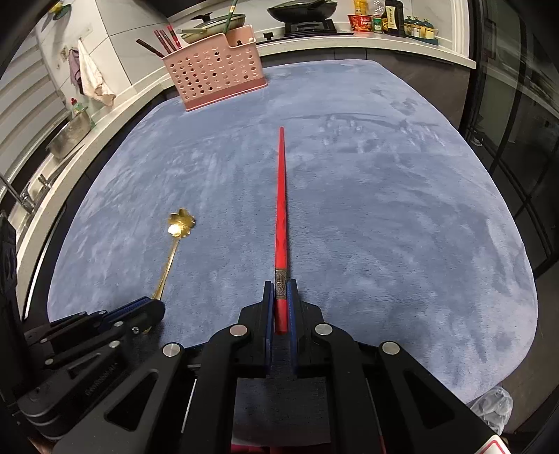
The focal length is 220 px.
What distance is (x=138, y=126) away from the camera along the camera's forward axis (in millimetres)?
451

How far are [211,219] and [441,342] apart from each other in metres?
0.21

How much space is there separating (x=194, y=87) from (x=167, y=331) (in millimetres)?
439

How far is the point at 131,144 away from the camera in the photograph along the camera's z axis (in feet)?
1.26

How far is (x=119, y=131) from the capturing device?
0.47 metres

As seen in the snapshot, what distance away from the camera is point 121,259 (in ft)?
0.65

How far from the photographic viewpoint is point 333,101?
0.28 metres

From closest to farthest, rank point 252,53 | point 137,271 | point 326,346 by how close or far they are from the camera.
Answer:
1. point 326,346
2. point 137,271
3. point 252,53

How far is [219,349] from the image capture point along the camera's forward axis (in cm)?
6.4

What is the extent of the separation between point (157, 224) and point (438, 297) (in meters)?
0.27

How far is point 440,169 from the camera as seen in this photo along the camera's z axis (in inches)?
6.73

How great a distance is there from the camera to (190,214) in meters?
0.20

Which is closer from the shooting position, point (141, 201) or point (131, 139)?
point (141, 201)

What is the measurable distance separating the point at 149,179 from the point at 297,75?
0.37 metres

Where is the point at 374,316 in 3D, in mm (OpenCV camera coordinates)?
(59, 52, 121)

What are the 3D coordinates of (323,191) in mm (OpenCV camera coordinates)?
(37, -38, 184)

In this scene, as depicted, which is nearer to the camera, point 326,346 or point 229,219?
point 326,346
